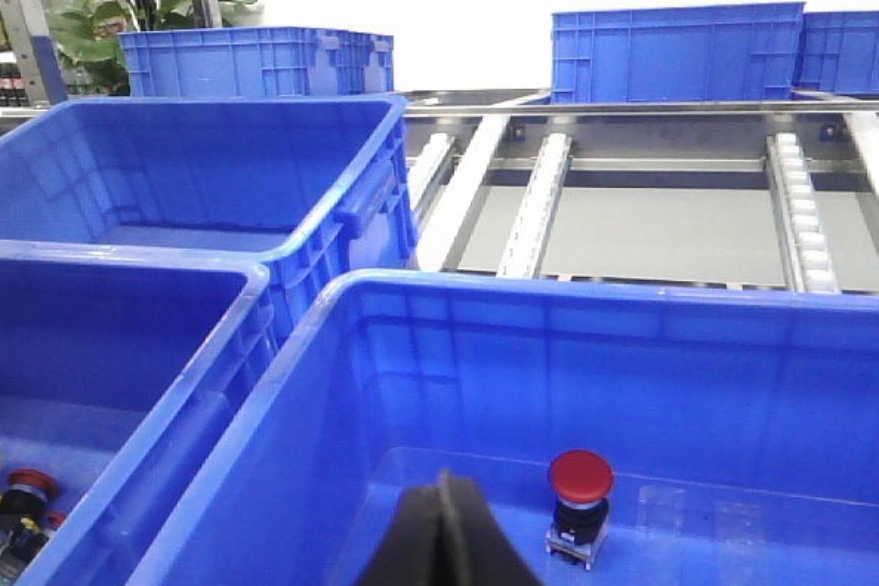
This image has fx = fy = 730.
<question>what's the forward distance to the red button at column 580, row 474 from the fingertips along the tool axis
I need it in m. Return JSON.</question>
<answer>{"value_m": 0.290}</answer>
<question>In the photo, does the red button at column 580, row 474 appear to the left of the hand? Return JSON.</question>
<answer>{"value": false}</answer>
